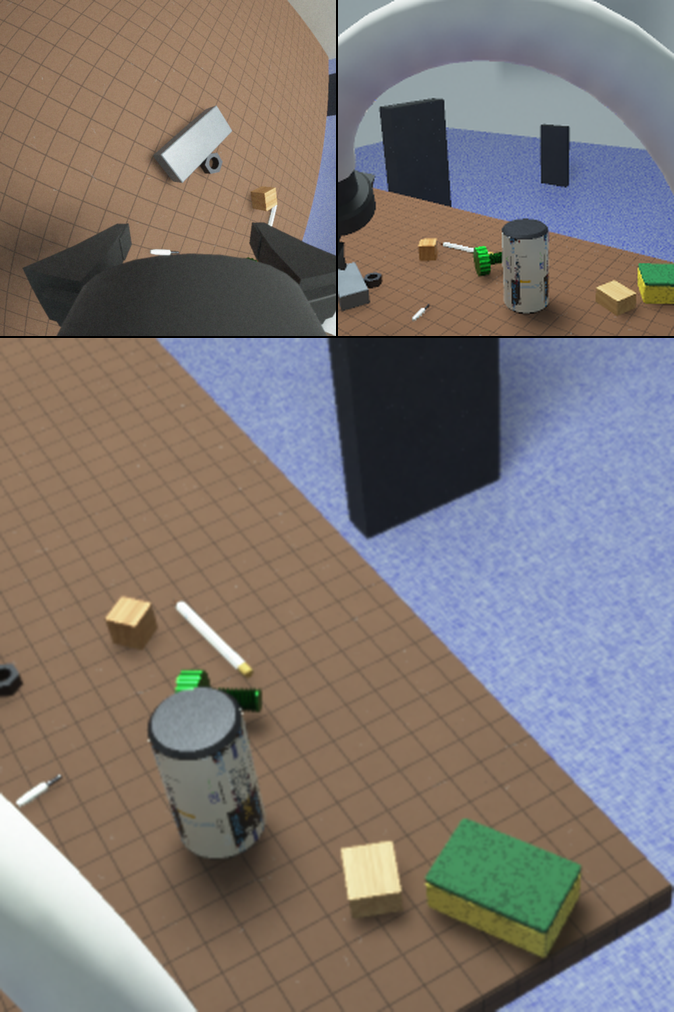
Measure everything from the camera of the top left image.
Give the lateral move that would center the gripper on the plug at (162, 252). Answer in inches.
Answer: 1.3 in left
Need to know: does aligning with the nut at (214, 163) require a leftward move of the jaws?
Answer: no
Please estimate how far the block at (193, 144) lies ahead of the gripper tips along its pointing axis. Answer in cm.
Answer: 13.9 cm
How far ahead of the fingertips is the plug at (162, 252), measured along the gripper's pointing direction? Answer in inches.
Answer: 4.3 in
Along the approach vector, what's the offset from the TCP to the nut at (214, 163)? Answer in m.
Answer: 0.174 m
